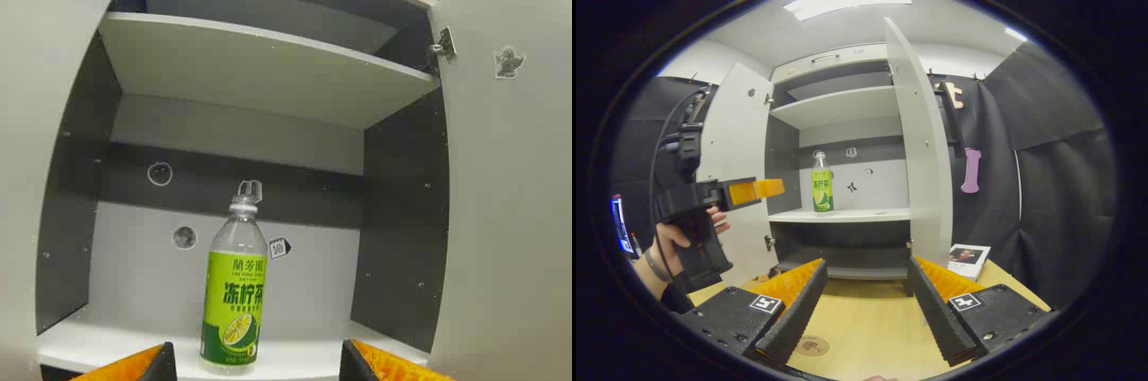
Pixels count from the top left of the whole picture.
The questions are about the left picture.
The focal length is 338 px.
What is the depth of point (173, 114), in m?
0.566
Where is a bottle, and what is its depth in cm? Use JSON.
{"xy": [234, 282], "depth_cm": 30.8}
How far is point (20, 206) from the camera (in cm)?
21.5
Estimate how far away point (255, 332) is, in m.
0.315
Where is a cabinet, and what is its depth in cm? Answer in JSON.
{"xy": [263, 65], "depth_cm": 44.0}
